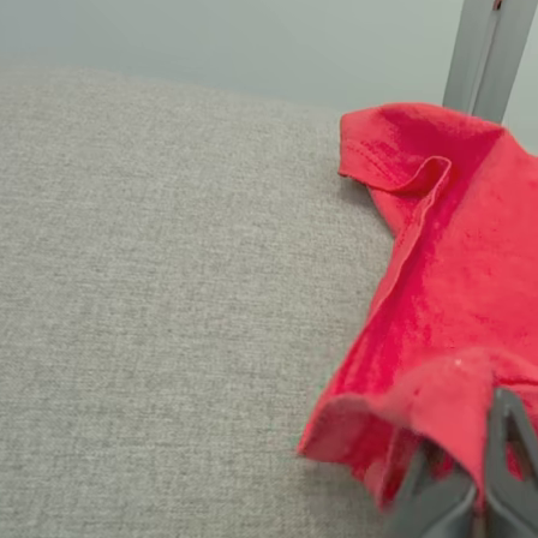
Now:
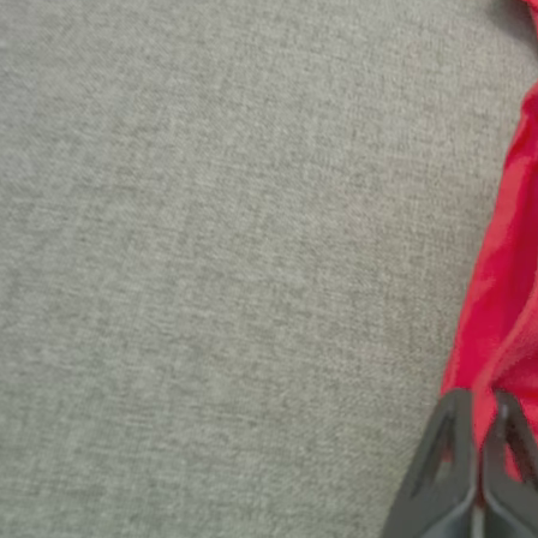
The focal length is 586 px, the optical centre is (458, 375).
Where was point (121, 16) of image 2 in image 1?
out of view
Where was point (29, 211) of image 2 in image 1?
out of view
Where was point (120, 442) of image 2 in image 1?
out of view
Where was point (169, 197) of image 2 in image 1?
out of view
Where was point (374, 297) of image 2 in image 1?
out of view
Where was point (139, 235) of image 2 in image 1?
out of view
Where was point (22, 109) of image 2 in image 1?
out of view
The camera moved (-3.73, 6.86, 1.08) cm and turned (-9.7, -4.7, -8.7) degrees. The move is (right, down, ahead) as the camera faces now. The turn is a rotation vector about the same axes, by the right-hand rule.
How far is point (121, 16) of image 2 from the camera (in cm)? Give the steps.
Same point in image 1: out of view, so can't triangulate
Depth ≈ 15.2 cm
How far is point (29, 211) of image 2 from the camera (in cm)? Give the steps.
Same point in image 1: out of view, so can't triangulate
Depth ≈ 11.9 cm
